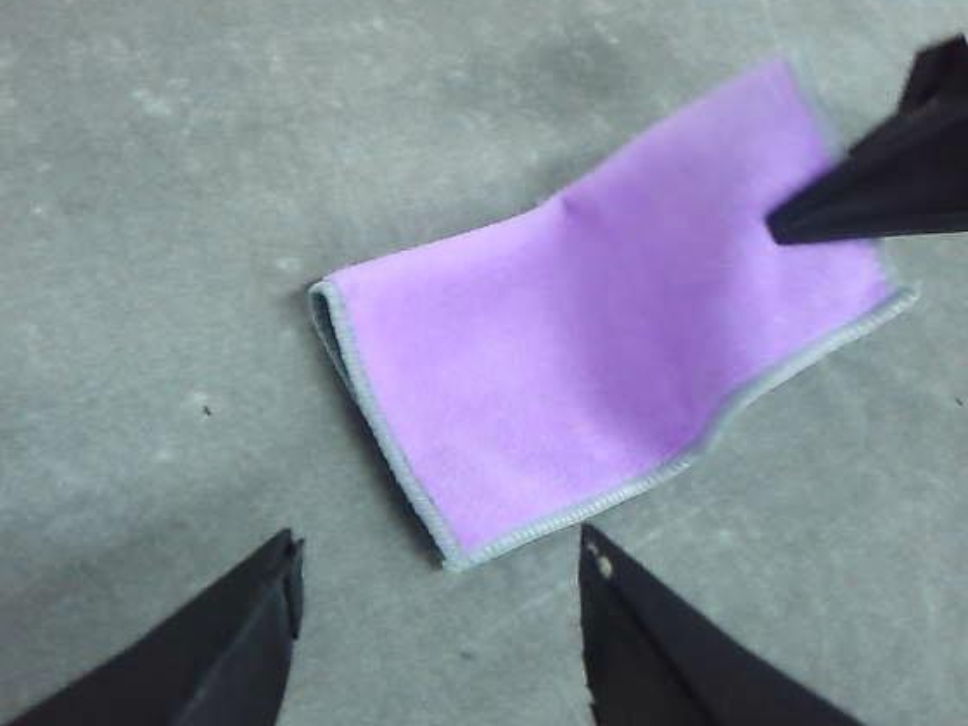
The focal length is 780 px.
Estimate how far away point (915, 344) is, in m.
0.402
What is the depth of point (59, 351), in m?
0.276
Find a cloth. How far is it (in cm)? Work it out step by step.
Position in the image: (540, 362)
Edges: (559, 194), (688, 462)
Size in the image = √((688 − 559)² + (462 − 194)²) = 297 px
Actual size ≈ 13.1 cm
Depth = focal length × actual size / size in the image = 780 × 13.1 / 297 = 34.4 cm
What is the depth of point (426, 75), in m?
0.386
